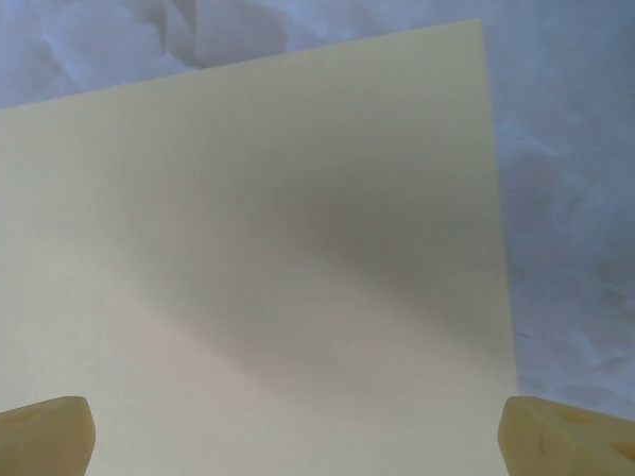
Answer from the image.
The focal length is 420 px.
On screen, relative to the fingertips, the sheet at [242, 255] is higher.
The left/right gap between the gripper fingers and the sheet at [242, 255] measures 0.7 inches left.
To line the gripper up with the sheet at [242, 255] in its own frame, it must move 0.5 inches up.
